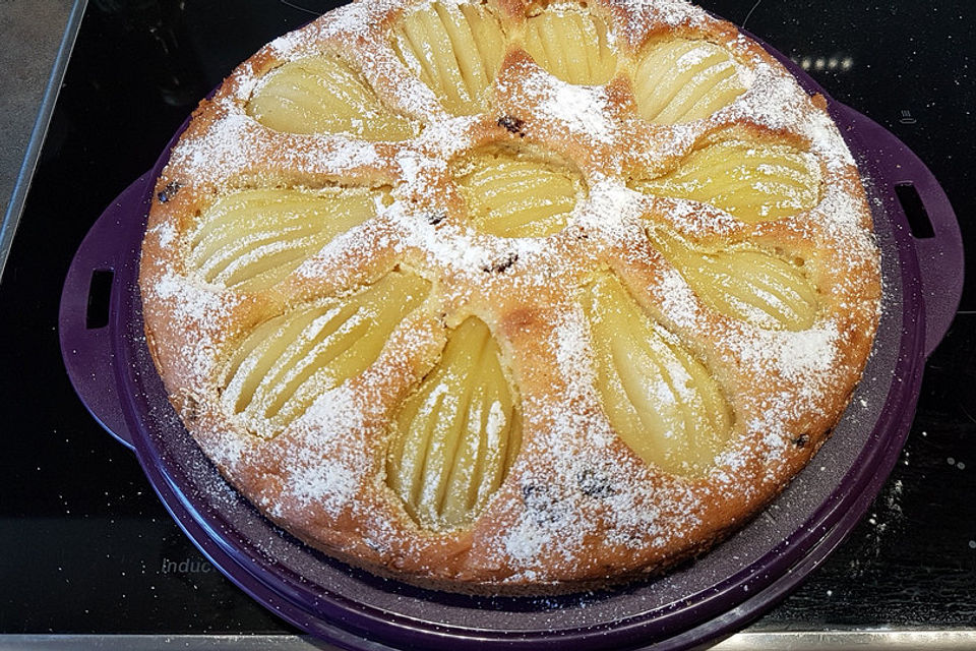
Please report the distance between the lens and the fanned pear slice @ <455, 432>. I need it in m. I'd estimate 0.42 m.
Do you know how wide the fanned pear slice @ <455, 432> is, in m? 0.04 m
